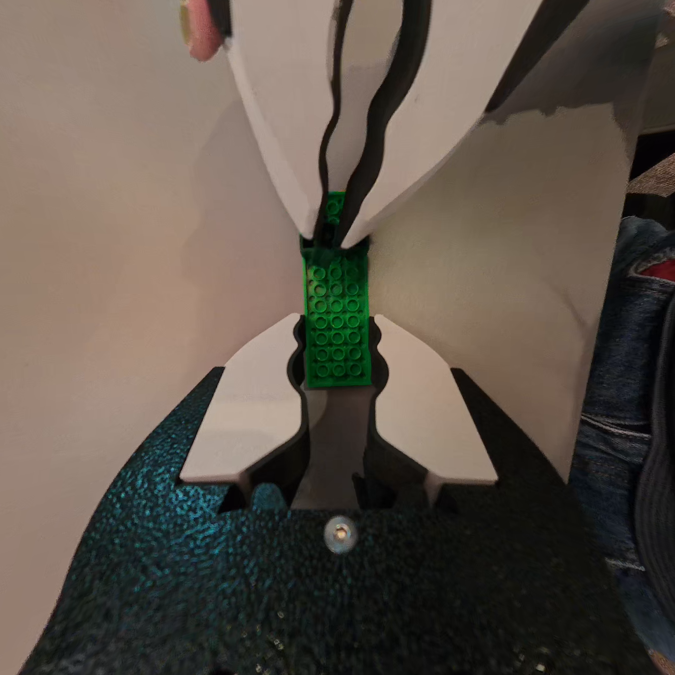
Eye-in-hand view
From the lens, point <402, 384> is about nine centimetres away.
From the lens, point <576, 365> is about sixteen centimetres away.
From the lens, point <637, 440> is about eighteen centimetres away.
